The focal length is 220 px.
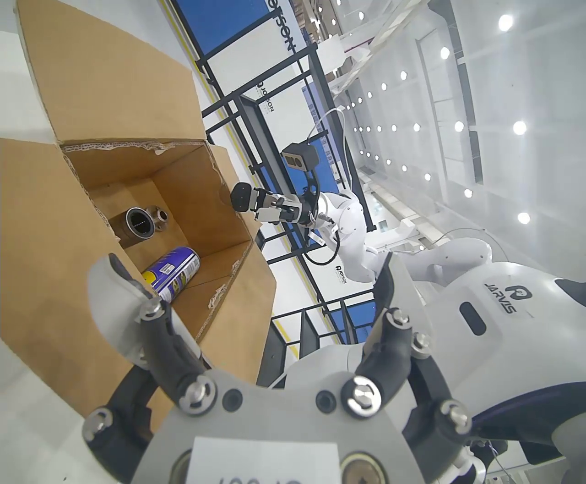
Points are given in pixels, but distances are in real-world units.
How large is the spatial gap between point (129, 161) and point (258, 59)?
3.045m

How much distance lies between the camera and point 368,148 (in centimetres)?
580.9

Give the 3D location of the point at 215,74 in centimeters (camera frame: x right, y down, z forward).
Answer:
(-79.6, -211.4, 262.2)

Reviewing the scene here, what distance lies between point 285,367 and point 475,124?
512.1 centimetres

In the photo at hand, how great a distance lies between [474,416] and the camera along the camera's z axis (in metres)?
0.306

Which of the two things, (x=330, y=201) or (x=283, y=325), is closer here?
(x=330, y=201)

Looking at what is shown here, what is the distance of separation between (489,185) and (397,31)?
11.179 feet

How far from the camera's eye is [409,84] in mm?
4332

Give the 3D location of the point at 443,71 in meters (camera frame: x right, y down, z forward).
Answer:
(2.969, -3.173, 3.694)

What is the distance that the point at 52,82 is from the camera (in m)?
0.156

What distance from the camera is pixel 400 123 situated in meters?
5.026

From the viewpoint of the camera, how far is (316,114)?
2742 millimetres

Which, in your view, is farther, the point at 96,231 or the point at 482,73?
the point at 482,73

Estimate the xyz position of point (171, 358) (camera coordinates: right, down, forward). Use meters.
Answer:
(-0.033, 0.034, 0.064)

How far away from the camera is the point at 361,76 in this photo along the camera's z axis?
17.023 ft

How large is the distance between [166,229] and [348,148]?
31.52 inches

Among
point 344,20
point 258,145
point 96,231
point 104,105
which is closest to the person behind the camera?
point 96,231

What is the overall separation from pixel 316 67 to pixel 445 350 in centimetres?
95.6

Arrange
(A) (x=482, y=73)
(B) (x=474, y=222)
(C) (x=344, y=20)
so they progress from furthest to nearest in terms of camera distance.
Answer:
(B) (x=474, y=222)
(C) (x=344, y=20)
(A) (x=482, y=73)

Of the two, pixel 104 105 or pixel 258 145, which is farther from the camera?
pixel 258 145

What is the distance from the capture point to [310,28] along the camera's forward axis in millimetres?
3321

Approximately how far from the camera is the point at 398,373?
6.2cm

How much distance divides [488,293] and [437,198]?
5.991 m
